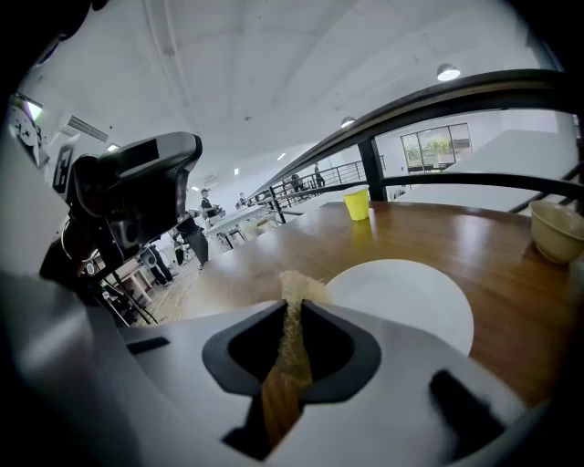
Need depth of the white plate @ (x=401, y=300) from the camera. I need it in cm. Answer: About 10.7 cm
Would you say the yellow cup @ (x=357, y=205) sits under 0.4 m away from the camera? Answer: Yes
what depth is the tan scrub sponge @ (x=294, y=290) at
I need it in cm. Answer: About 10.9 cm
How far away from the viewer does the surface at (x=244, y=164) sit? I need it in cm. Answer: About 385.5 cm
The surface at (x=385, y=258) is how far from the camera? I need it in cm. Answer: About 17.8 cm
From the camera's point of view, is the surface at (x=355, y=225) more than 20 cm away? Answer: Yes
